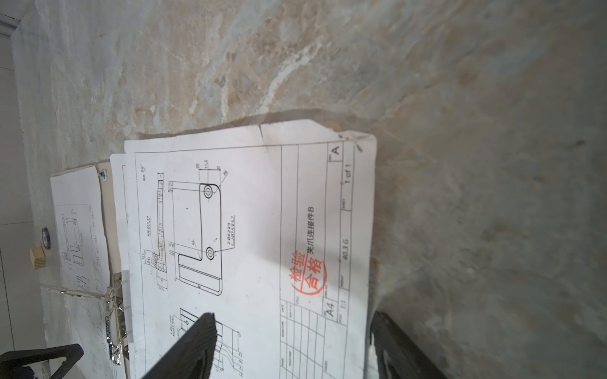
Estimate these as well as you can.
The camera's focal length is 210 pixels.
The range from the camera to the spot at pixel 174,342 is 193 mm.
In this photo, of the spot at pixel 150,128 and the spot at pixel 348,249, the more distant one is the spot at pixel 150,128.
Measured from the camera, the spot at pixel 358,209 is 98 mm away.
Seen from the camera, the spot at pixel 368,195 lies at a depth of 96 mm.
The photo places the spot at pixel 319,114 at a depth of 104 mm.
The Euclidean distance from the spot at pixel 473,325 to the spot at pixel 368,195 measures 60 mm.
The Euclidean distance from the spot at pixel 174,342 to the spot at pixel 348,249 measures 188 mm.
